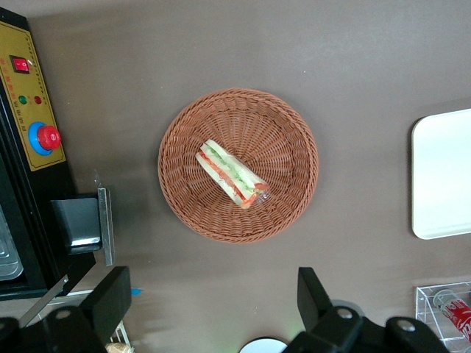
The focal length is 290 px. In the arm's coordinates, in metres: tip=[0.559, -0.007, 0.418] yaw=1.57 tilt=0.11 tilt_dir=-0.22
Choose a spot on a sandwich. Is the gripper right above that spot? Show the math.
Sandwich: at (232, 174)
Going straight down, the gripper lands at: (233, 156)
Error right in the picture ≈ -0.002 m
Error up in the picture ≈ -0.025 m
Picture right, in the arm's axes = (cos(yaw), sin(yaw)) = (cos(1.57), sin(1.57)) = (0.001, 1.000)
Picture up, in the arm's axes = (-sin(yaw), cos(yaw)) = (-1.000, 0.001)
Move = error right × picture right + error up × picture up = -0.002 × (0.001, 1.000) + (-0.025) × (-1.000, 0.001) = (0.025, -0.002) m
New position = tip + move = (0.559, -0.007) + (0.025, -0.002) = (0.584, -0.009) m
Length of the move = √(0.025² + (-0.002)²) = 0.025 m
Lined up (within 0.02 m)? 0.025 ≥ 0.02, so no
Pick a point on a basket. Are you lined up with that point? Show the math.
Basket: at (294, 198)
Going straight down, the gripper lands at: (233, 156)
Error right in the picture ≈ 0.116 m
Error up in the picture ≈ -0.090 m
Picture right, in the arm's axes = (cos(yaw), sin(yaw)) = (cos(1.57), sin(1.57)) = (0.001, 1.000)
Picture up, in the arm's axes = (-sin(yaw), cos(yaw)) = (-1.000, 0.001)
Move = error right × picture right + error up × picture up = 0.116 × (0.001, 1.000) + (-0.090) × (-1.000, 0.001) = (0.090, 0.116) m
New position = tip + move = (0.559, -0.007) + (0.090, 0.116) = (0.649, 0.109) m
Length of the move = √(0.090² + 0.116²) = 0.147 m
Lined up (within 0.02 m)? 0.147 ≥ 0.02, so no
